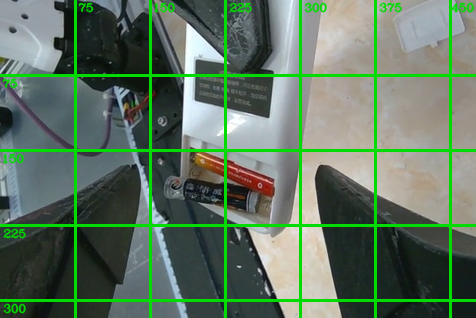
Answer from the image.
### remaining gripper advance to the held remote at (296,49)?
approx. 13 mm

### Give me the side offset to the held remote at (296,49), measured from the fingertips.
24 mm right

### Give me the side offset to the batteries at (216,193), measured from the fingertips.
4 mm left

